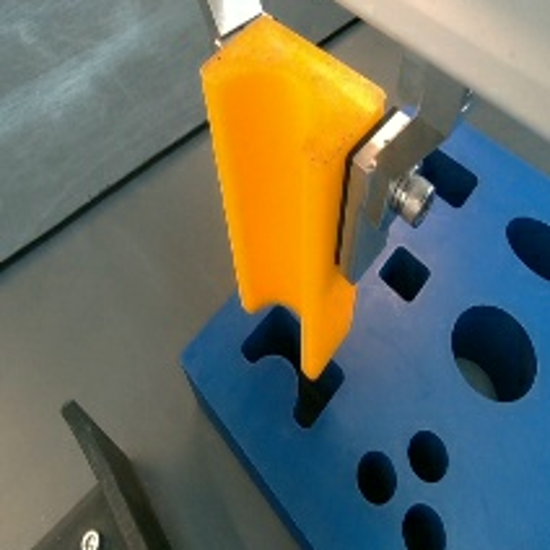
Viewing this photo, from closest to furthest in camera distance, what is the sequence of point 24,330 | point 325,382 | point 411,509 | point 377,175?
1. point 377,175
2. point 411,509
3. point 325,382
4. point 24,330

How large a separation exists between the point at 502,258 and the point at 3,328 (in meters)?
0.339

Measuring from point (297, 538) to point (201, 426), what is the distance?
8.1 centimetres

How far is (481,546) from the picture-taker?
0.173m

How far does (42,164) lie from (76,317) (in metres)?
0.101

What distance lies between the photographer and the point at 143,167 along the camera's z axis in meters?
0.356

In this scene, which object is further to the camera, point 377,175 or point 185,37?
point 185,37

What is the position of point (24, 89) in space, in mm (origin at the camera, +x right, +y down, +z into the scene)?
(-195, -109, 316)

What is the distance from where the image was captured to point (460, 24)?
69 mm

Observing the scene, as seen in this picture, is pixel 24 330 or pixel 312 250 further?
pixel 24 330

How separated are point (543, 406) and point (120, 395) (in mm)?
246

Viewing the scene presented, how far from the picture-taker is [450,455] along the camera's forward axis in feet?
0.623

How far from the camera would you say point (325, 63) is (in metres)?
0.120

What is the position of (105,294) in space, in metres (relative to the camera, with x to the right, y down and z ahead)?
(-0.126, 0.011, 0.303)

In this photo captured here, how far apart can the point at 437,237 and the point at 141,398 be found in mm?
203

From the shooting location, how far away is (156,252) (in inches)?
12.46

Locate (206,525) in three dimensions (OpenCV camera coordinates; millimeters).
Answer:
(-39, 107, 230)

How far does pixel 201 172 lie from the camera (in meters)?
0.351

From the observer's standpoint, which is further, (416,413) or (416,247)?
(416,247)

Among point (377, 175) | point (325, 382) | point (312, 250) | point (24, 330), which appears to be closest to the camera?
point (377, 175)

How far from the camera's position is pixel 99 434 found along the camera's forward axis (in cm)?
20.3

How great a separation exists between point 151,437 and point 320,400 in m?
0.107

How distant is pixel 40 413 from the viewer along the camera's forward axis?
0.871 ft
